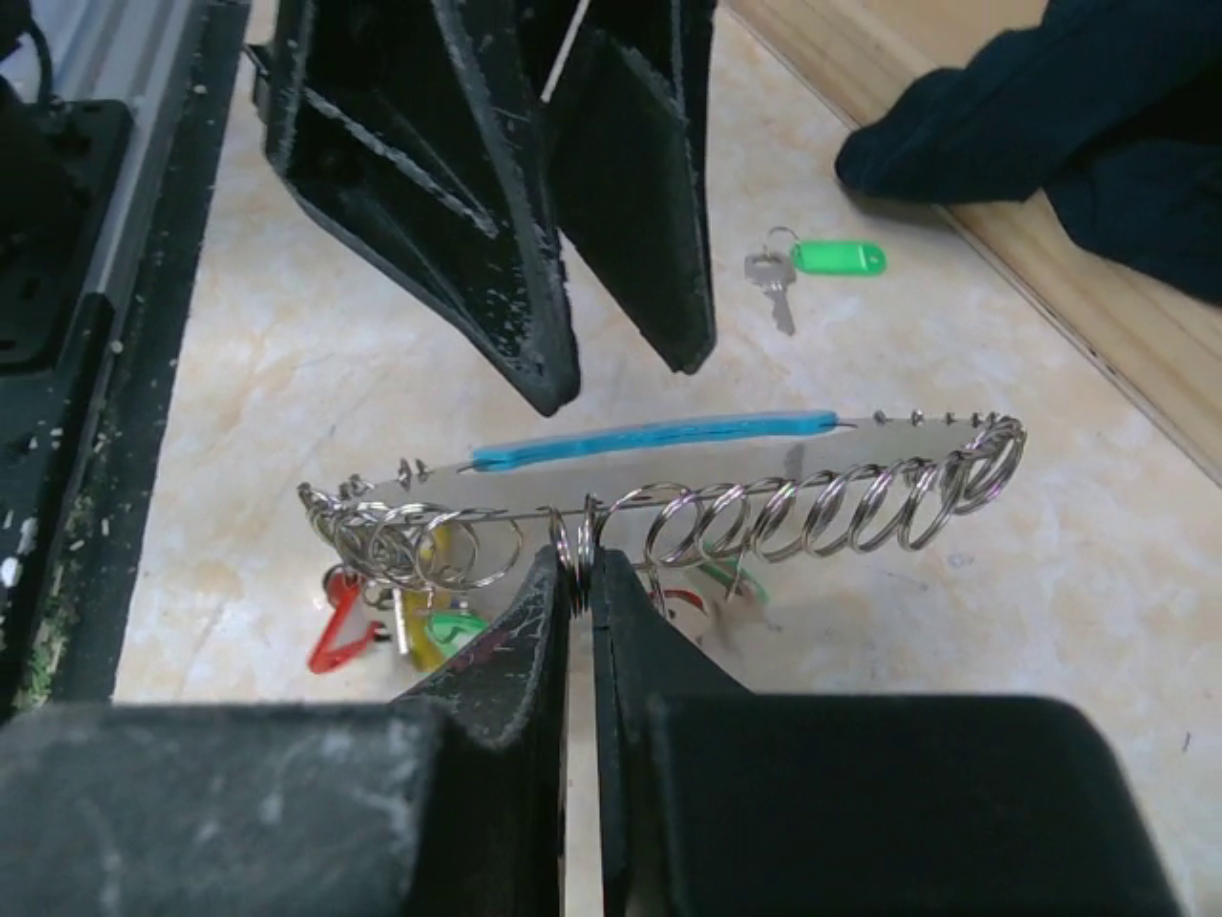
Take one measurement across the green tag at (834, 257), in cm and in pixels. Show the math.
Actual size ≈ 4.8 cm
Endpoints: (791, 257), (884, 257)
Apparent size = 884 − 791 = 93 px
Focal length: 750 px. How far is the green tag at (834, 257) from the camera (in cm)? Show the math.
Depth = focal length × actual size / apparent size = 750 × 4.8 / 93 = 38.7 cm
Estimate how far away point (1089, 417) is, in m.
0.327
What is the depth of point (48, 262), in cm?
35.0
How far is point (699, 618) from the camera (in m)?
0.272
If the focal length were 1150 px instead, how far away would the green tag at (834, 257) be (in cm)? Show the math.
Depth = focal length × actual size / apparent size = 1150 × 4.8 / 93 = 59.4 cm
